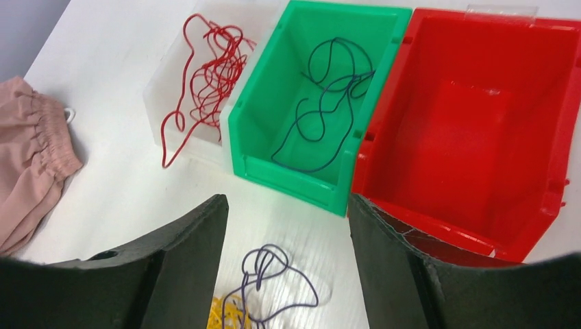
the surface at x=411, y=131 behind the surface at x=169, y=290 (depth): 8.3 inches
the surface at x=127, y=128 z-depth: 16.6 inches
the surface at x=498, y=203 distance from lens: 9.3 inches
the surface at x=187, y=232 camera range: 3.7 inches
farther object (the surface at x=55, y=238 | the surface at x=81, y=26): the surface at x=81, y=26
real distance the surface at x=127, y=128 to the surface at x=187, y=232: 15.4 inches
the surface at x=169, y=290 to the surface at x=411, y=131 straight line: 10.5 inches
